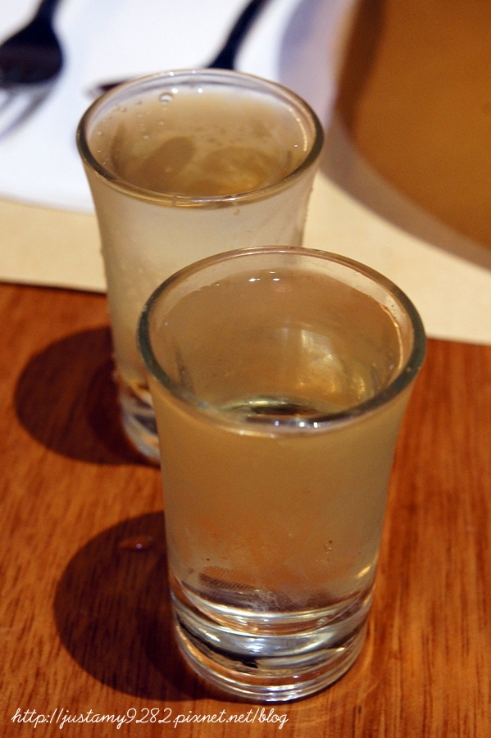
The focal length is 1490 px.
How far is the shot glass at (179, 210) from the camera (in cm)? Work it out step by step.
Opposite edges: (98, 98), (157, 461)
Actual size ≈ 7.9 cm
Apparent size = √((157 - 98)² + (461 - 98)²) = 368 px
Distance from the camera = focal length · actual size / apparent size = 1490 · 7.9 / 368 = 32.0 cm
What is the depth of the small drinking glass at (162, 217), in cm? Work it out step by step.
Opposite edges: (98, 98), (157, 461)
Actual size ≈ 7.9 cm
Apparent size = √((157 - 98)² + (461 - 98)²) = 368 px
Distance from the camera = focal length · actual size / apparent size = 1490 · 7.9 / 368 = 32.0 cm
